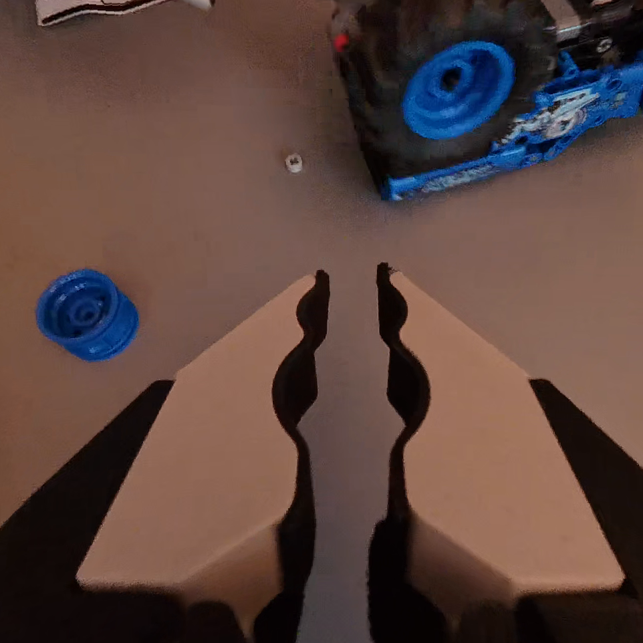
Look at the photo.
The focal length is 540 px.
> Estimate depth: pixel (352, 226). Report lengths in cm. Number only.
23.3
> camera to pixel (182, 208) distance pls
Report lengths in cm. Number only.
24.7
> Check whether the distance from the camera to pixel (519, 331) is below 8.4 cm. Yes or no?
No.
> In the actual world, pixel (395, 252) is how far from pixel (182, 208), in cm? Number only.
9.8
> how far between pixel (267, 523) and pixel (3, 226)
Report lengths in cm. Number only.
23.7
> what is distance of pixel (395, 252) to the camera
Report lengths in cm. Number only.
22.6
> Does pixel (279, 200) lie beyond 10 cm of the camera? Yes or no?
Yes.
